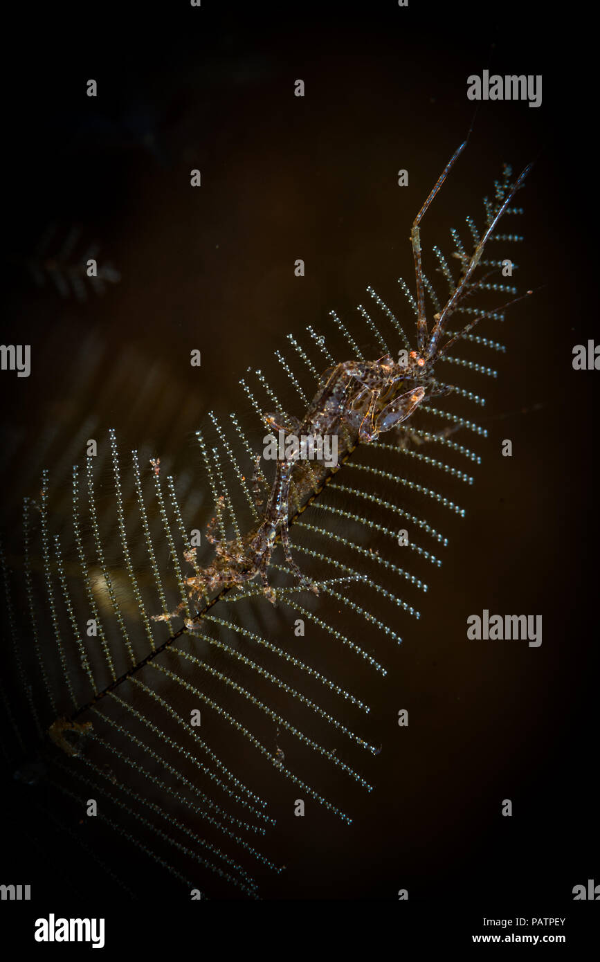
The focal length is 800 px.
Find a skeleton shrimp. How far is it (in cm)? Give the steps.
Pixel: (346, 410)
Edges: (165, 618), (527, 167)
Span in the image = sqrt((527 - 165)^2 + (618 - 167)^2) = 578 px
Physical span: about 2.8 cm
Depth = focal length * physical span / span in the image = 800 * 2.8 / 578 = 3.9 cm
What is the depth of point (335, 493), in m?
0.040
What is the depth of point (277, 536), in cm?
4.0
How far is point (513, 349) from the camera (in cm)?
3.9
